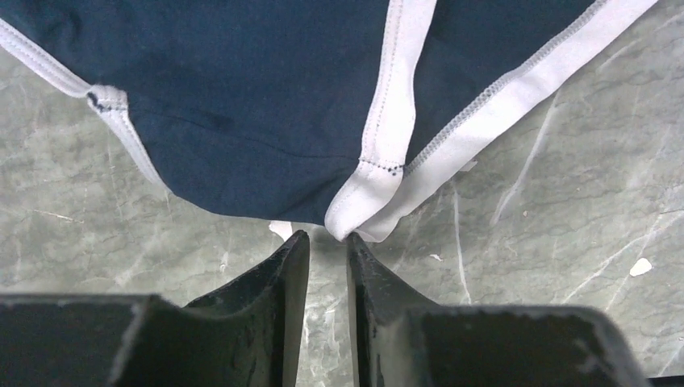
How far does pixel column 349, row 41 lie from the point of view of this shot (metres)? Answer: About 0.128 metres from the camera.
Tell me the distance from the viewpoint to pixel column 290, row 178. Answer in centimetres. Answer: Estimated at 12.5 centimetres.
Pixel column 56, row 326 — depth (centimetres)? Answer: 3.2 centimetres from the camera.
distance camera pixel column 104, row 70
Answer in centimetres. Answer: About 13.9 centimetres.
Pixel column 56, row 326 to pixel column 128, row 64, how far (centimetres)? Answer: Around 13.8 centimetres.
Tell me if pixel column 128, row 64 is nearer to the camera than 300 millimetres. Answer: Yes
